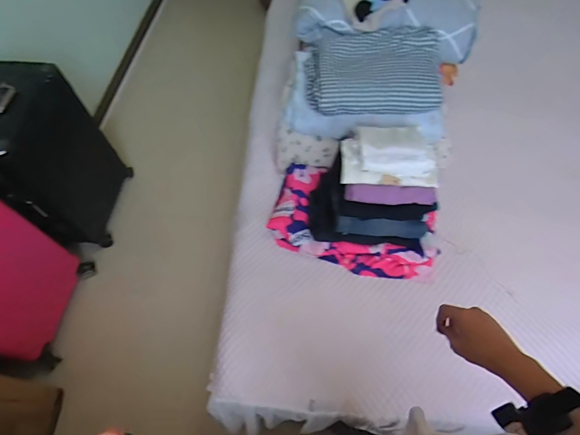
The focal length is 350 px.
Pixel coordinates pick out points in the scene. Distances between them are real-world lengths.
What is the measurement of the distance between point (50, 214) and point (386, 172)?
3.780 feet

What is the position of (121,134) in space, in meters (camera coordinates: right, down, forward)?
(-0.808, -0.400, 1.678)

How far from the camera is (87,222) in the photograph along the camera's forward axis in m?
1.38

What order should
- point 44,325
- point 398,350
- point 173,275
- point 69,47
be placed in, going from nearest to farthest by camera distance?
point 398,350 < point 44,325 < point 173,275 < point 69,47

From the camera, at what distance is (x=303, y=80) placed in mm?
1059

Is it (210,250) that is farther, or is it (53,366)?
(210,250)

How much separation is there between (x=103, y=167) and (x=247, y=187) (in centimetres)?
66.2

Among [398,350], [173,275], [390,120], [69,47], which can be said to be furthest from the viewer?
[69,47]

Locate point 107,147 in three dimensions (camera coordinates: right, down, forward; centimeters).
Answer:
(-74.2, -28.6, 142.0)

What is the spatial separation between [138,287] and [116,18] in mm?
1508

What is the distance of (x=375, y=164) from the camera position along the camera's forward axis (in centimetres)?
91.1

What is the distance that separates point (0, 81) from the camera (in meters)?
1.07

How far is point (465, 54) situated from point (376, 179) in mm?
501

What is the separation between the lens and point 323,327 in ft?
3.04

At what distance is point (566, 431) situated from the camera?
0.37 metres

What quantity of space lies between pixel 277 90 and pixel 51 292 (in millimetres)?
1100

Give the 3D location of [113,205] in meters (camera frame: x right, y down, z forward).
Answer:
(-0.762, -0.051, 1.505)

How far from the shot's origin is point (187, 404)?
1.46 m

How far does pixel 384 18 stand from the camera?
1.00 metres

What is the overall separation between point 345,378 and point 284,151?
701 mm

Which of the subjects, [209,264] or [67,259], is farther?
[209,264]

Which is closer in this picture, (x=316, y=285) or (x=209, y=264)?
(x=316, y=285)

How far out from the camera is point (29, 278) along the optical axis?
119.1 cm
